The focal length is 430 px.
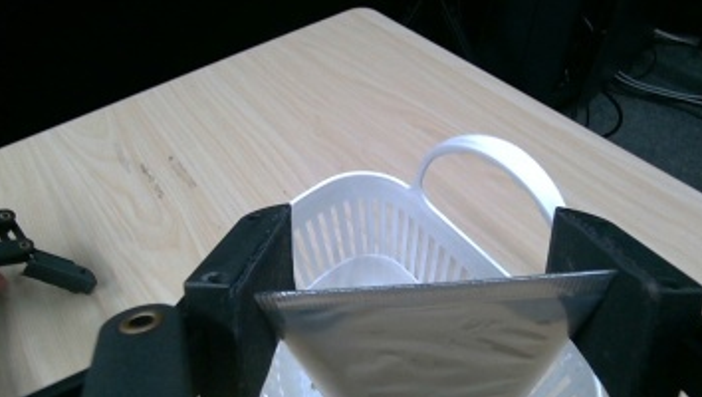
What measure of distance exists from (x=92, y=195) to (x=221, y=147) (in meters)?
0.111

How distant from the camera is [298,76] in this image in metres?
0.467

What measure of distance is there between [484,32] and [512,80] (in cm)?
18.2

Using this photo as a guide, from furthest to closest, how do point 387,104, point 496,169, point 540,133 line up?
1. point 387,104
2. point 540,133
3. point 496,169

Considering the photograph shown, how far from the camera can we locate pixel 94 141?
16.43 inches

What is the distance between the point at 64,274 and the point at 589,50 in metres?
1.382

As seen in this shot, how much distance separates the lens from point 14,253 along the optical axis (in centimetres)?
27.7

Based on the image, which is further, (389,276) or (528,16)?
(528,16)

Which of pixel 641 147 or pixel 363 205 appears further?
pixel 641 147

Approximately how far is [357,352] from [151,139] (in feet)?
1.305

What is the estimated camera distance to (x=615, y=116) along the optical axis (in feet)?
4.490

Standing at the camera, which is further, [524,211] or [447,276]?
[524,211]

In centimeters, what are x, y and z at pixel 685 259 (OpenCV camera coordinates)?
(23.9, 4.3, 29.1)

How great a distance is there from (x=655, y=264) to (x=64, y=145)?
47.3 cm

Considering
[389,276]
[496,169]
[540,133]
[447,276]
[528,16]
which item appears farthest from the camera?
[528,16]

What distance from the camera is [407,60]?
0.475 m

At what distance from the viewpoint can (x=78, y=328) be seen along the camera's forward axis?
0.967ft

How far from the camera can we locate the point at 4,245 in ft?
0.901

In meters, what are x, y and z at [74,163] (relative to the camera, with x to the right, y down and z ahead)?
(-0.246, -0.031, 0.399)

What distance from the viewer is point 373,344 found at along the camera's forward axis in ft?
0.230

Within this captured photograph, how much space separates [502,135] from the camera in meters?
0.386

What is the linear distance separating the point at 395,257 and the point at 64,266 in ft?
0.706

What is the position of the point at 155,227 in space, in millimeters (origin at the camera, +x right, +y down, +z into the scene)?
(-152, 23, 346)
